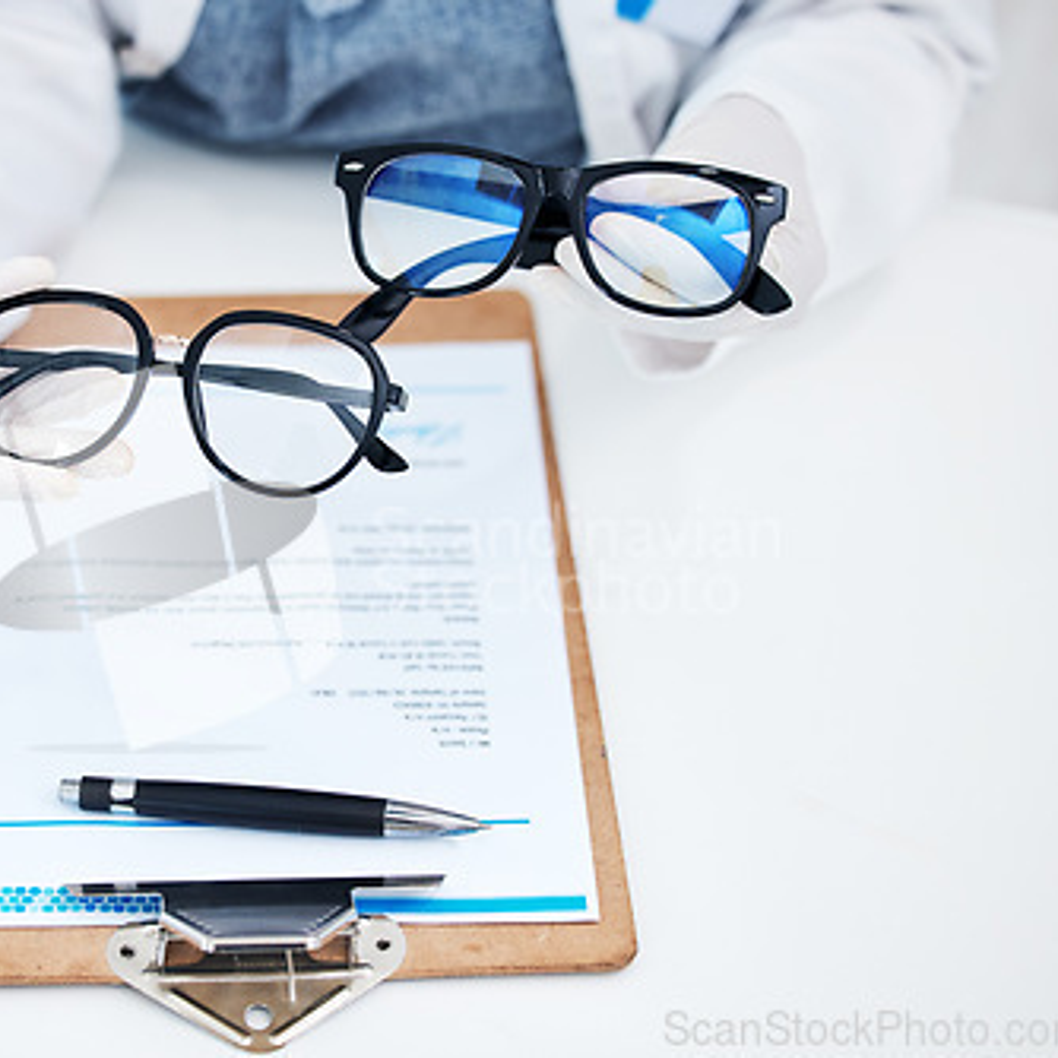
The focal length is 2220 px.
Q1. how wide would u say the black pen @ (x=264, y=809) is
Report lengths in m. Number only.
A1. 0.013

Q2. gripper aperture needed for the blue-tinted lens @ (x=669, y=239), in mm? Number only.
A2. 55

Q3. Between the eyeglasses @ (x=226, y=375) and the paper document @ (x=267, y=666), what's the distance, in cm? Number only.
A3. 11.2

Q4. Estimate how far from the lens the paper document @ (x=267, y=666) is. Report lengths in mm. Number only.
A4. 735

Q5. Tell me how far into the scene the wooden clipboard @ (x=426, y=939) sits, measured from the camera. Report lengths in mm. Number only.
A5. 683

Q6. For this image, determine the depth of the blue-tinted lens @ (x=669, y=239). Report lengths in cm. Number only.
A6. 72.1

